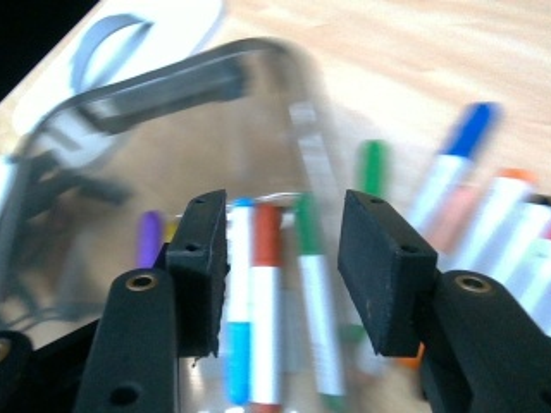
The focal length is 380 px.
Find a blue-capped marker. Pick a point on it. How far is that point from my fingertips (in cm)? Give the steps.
Where the fingertips would meet: pixel (276, 228), depth ≈ 11.2 cm
Blue-capped marker: pixel (450, 171), depth ≈ 23.4 cm
Ahead = object depth − fingertip depth = 23.4 − 11.2 = 12.2 cm
Right of the fingertips ≈ 11.9 cm
Down from the fingertips ≈ -2.8 cm
Straight-line distance = √(ahead² + right² + down²) = √(12.2² + 11.9² + (-2.8)²) = 17.3 cm
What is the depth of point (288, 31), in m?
0.346
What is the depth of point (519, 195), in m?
0.216
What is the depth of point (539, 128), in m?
0.239
